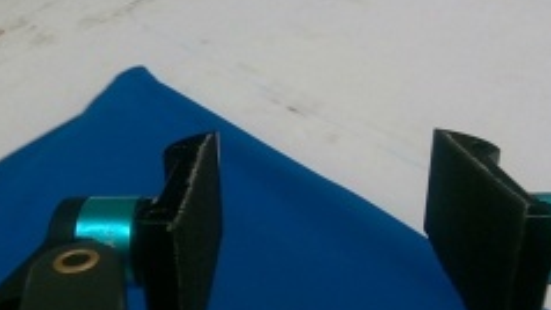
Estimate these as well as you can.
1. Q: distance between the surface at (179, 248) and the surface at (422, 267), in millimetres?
142mm
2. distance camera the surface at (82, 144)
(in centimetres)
25.8cm
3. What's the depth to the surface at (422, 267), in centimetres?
19.6cm
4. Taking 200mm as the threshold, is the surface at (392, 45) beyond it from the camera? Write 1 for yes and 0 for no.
1
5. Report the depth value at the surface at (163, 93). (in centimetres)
28.9cm
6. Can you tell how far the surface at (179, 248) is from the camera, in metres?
0.078m
